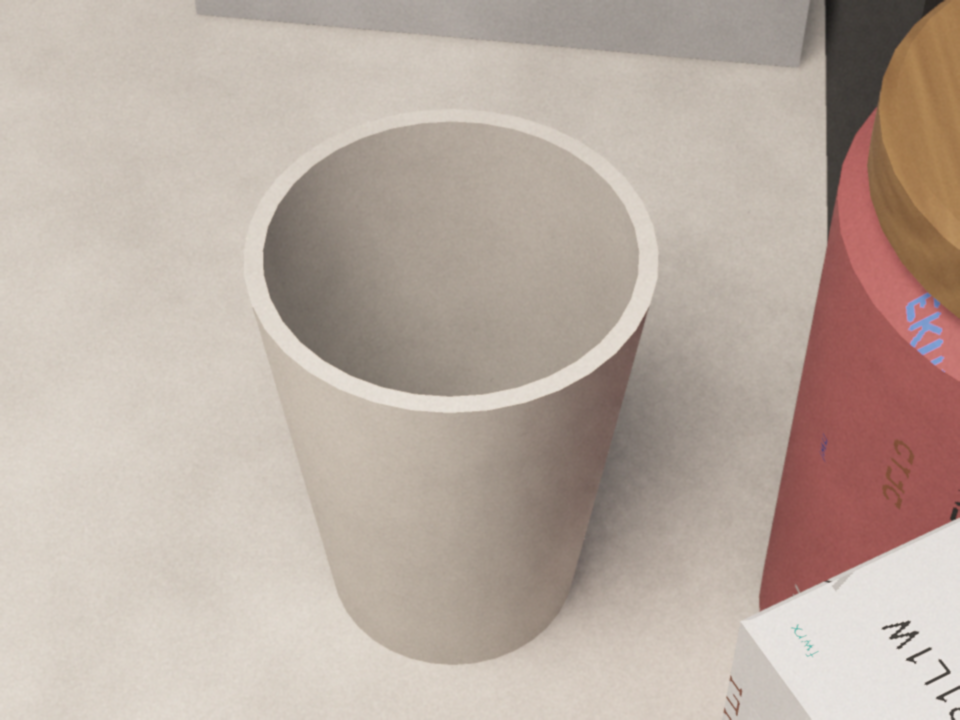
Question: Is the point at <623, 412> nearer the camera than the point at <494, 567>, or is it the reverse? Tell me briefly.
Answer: The point at <494, 567>.

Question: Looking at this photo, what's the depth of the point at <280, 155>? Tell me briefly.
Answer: Approximately 18 inches.

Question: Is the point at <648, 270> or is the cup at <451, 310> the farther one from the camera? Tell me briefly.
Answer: The farther one is the cup at <451, 310>.

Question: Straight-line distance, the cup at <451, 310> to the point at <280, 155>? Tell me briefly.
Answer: roughly 4 inches

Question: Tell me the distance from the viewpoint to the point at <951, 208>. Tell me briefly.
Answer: 11 inches.

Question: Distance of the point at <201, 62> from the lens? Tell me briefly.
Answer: I'd say 19 inches.

